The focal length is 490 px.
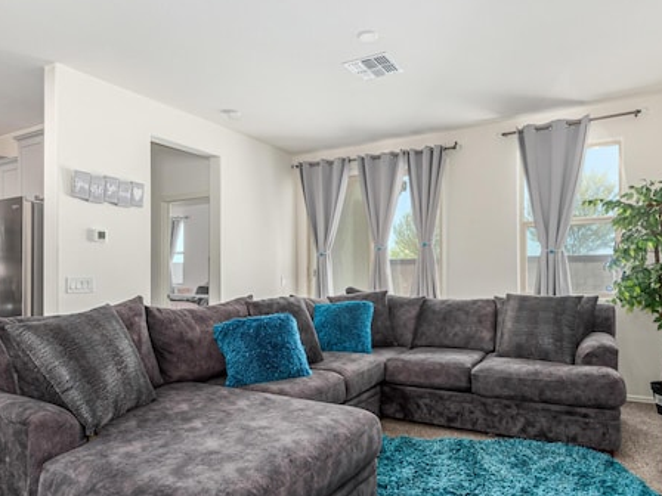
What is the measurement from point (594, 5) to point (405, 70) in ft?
4.07

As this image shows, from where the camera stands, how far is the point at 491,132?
16.1 ft

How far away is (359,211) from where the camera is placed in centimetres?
578

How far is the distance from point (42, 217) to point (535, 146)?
13.7ft

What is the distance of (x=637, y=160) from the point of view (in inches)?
169

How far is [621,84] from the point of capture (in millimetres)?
3981

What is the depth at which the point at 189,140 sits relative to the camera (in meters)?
4.55

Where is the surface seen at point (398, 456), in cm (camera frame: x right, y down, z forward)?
(37, 117, 271)

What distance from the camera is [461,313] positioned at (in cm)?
408

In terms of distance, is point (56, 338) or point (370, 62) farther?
point (370, 62)

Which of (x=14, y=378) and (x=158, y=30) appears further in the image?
(x=158, y=30)

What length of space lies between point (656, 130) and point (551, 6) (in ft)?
6.80

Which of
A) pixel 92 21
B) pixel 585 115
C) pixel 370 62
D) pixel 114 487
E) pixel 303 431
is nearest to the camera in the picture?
pixel 114 487

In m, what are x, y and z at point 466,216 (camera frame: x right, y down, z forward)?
(1.35, -0.31, 4.98)

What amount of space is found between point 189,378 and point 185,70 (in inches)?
88.2

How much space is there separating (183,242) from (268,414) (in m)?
5.39

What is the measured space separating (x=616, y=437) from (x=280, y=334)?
2.03 m

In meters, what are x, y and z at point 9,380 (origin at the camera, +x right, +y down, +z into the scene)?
(-1.31, 0.54, 1.93)

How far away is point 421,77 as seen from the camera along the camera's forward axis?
378 cm

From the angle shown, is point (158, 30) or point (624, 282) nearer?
point (158, 30)

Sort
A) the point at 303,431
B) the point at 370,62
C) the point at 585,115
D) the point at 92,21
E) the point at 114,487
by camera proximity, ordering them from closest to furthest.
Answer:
1. the point at 114,487
2. the point at 303,431
3. the point at 92,21
4. the point at 370,62
5. the point at 585,115

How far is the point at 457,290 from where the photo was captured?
4.99 m

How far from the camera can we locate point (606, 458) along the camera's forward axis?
2.71 meters
